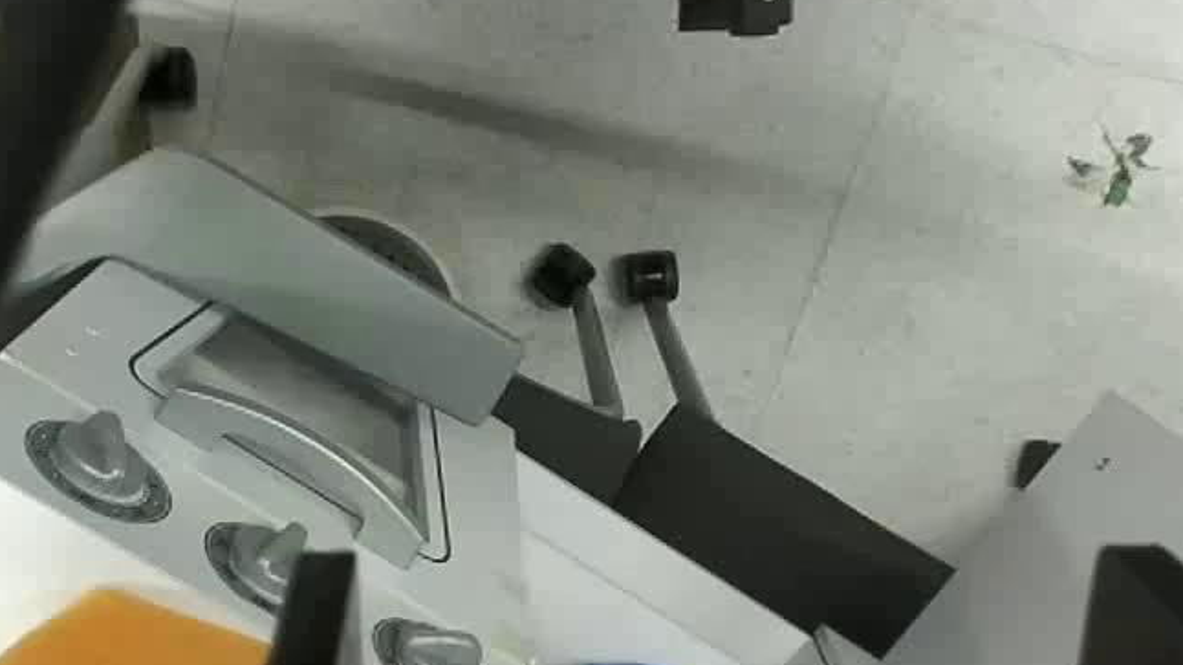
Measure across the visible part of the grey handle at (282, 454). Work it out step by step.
Physical size ≈ 12.2 cm
Endpoints: (177, 390), (422, 540)
Size in the image = √((422 − 177)² + (540 − 390)²) = 287 px
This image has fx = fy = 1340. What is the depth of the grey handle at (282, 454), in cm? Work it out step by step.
Depth = focal length × physical size / size in the image = 1340 × 12.2 / 287 = 57.0 cm
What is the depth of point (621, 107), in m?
1.29
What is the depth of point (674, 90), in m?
1.28
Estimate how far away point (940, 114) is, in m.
1.29
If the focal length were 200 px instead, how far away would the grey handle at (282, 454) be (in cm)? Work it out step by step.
Depth = focal length × physical size / size in the image = 200 × 12.2 / 287 = 8.5 cm
